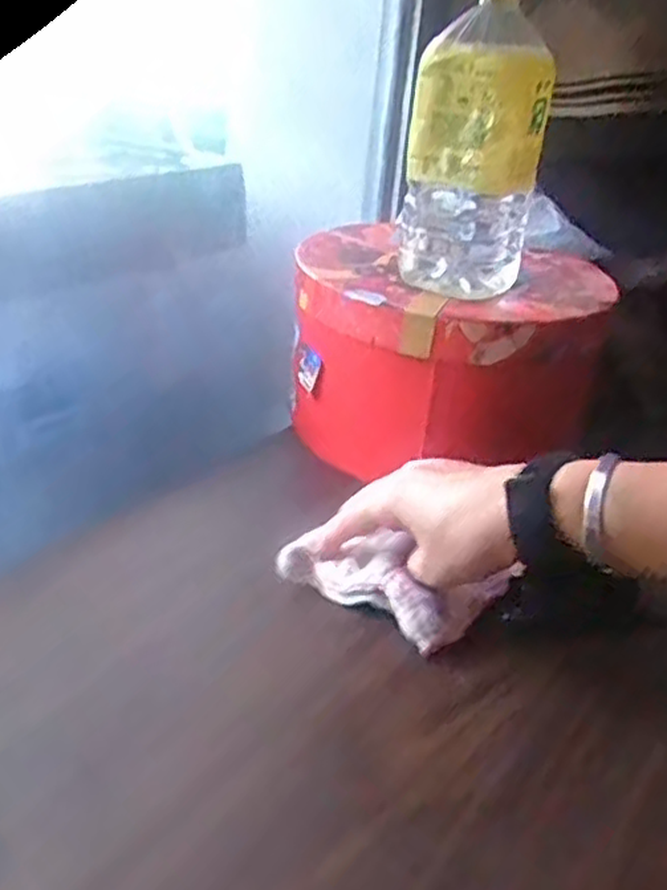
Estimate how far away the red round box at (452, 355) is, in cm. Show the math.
Edge pixels: (293, 353), (600, 353)
Real size ≈ 27.2 cm
Size in the image = 600 − 293 = 307 px
Focal length ≈ 770 px
Depth = focal length × real size / size in the image = 770 × 27.2 / 307 = 68.2 cm
